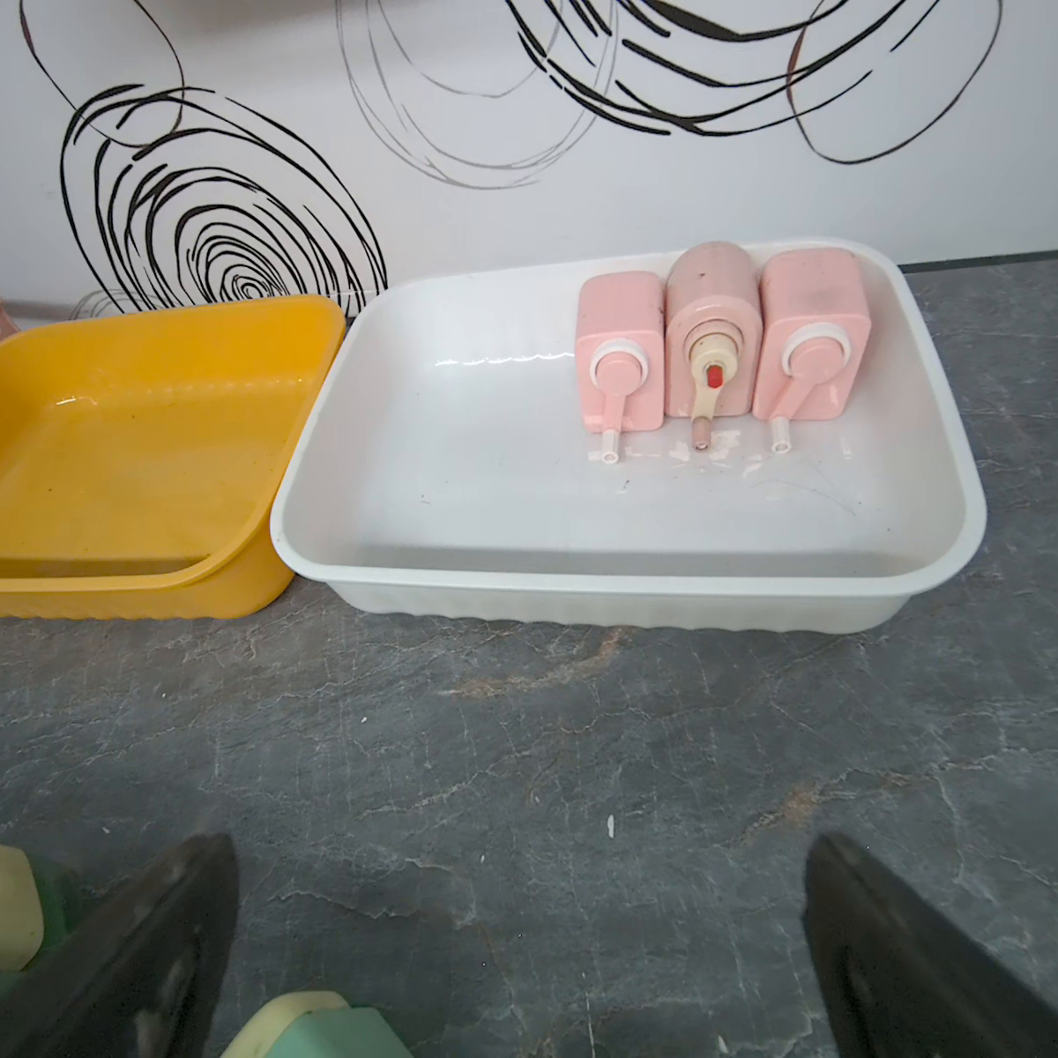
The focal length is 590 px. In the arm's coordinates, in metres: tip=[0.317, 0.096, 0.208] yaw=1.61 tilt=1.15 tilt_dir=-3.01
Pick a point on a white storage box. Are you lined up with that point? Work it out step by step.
White storage box: at (456, 504)
Going straight down, the gripper lands at: (619, 971)
Error right in the picture ≈ -0.085 m
Error up in the picture ≈ 0.243 m
Picture right, in the arm's axes = (cos(yaw), sin(yaw)) = (cos(1.61), sin(1.61)) = (-0.039, 0.999)
Picture up, in the arm's axes = (-sin(yaw), cos(yaw)) = (-0.999, -0.039)
Move = error right × picture right + error up × picture up = -0.085 × (-0.039, 0.999) + 0.243 × (-0.999, -0.039) = (-0.239, -0.094) m
New position = tip + move = (0.317, 0.096) + (-0.239, -0.094) = (0.078, 0.002) m
Length of the move = √((-0.239)² + (-0.094)²) = 0.257 m
Lined up (within 0.02 m)? 0.257 ≥ 0.02, so no
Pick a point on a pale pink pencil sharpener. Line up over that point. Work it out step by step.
Pale pink pencil sharpener: at (620, 310)
Going straight down, the gripper lands at: (619, 971)
Error right in the picture ≈ 0.038 m
Error up in the picture ≈ 0.302 m
Picture right, in the arm's axes = (cos(yaw), sin(yaw)) = (cos(1.61), sin(1.61)) = (-0.039, 0.999)
Picture up, in the arm's axes = (-sin(yaw), cos(yaw)) = (-0.999, -0.039)
Move = error right × picture right + error up × picture up = 0.038 × (-0.039, 0.999) + 0.302 × (-0.999, -0.039) = (-0.303, 0.026) m
New position = tip + move = (0.317, 0.096) + (-0.303, 0.026) = (0.014, 0.122) m
Length of the move = √((-0.303)² + 0.026²) = 0.304 m
Lined up to begin with (within 0.02 m)? 0.304 ≥ 0.02, so no
